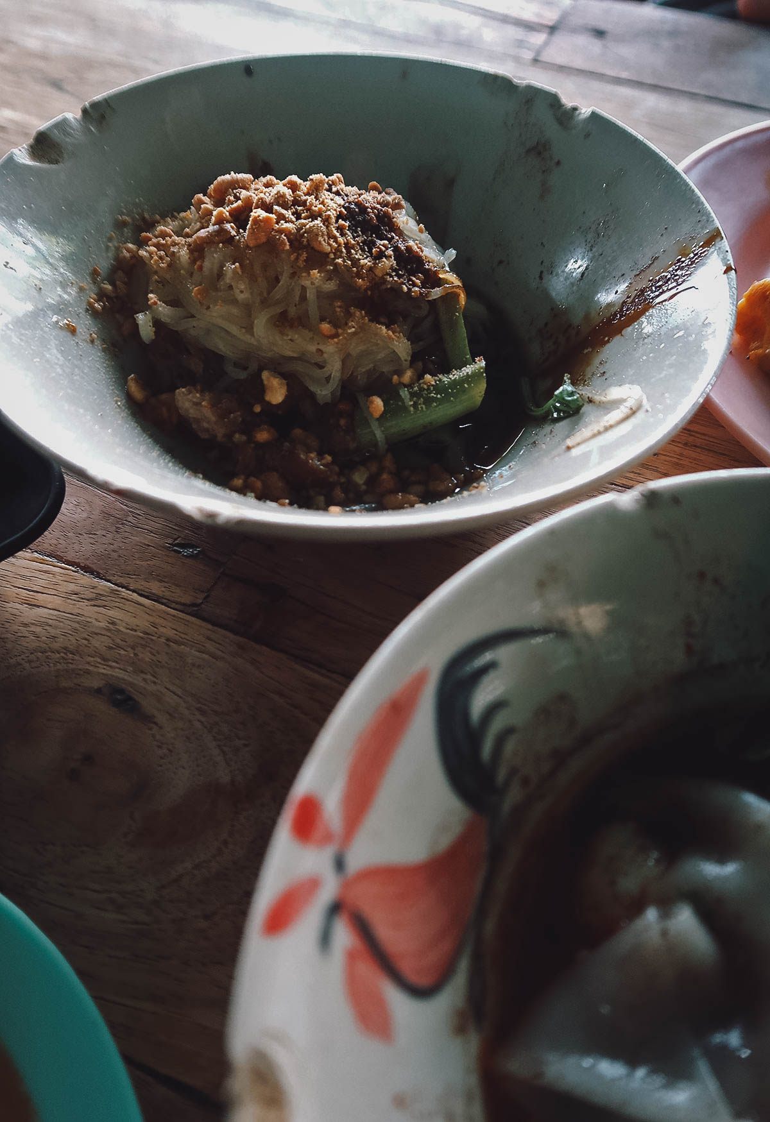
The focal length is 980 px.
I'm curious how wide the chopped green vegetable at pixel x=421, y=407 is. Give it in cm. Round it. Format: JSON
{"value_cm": 1}
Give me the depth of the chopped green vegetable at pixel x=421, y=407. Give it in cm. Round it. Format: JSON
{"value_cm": 23}
